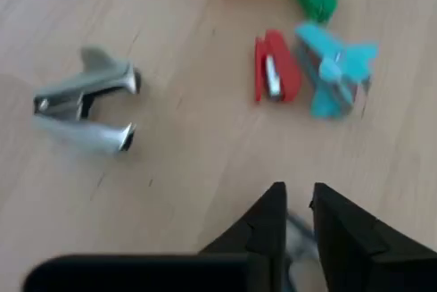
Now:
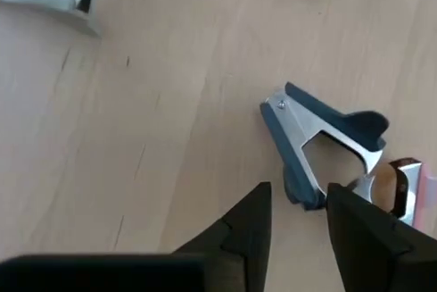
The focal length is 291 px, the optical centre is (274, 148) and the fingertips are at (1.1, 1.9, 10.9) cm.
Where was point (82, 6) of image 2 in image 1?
[123, 148]
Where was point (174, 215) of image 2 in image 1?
out of view
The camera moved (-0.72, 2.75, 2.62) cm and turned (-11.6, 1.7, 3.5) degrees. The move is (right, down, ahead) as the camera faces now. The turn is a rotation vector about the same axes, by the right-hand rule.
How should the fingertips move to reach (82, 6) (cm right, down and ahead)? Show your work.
In image 1: (123, 148)
Lens distortion: small
With the camera's turn undone = (123, 148) rotated by (11.6, -1.7, -3.5) degrees = (108, 98)
Shift in y = 98 − 6 = 92 px
Pixels from centre = 98 − 148 = -50 px
Depth = (focal length × move down − pixels from centre × move ahead) / shift = (291 × 2.75 − (-50) × 2.62) / 92 = (800.25 − (-131)) / 92 = 931.25 / 92 = 10.1 cm
Right of the camera ≈ -6.8 cm
Down from the camera ≈ -5.0 cm
From the fingertips = (right, down, depth) − fingertips = (-6.8, -5.0, 10.1) − (1.1, 1.9, 10.9) = (-7.9, -6.9, -0.8) cm
Between the fingers? no
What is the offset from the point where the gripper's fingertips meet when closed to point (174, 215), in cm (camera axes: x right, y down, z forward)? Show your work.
In image 1: out of view, so can't triangulate
Depth ≈ 13.4 cm
Right of the camera = (x − centre x) × depth / focal length = (174 − 274) × 13.4 / 291 = -4.6 cm
Down from the camera = (y − centre y) × depth / focal length = (215 − 148) × 13.4 / 291 = 3.1 cm
From the fingertips = (right, down, depth) − fingertips = (-4.6, 3.1, 13.4) − (1.1, 1.9, 10.9) = (-5.7, 1.2, 2.5) cm
Between the fingers? no
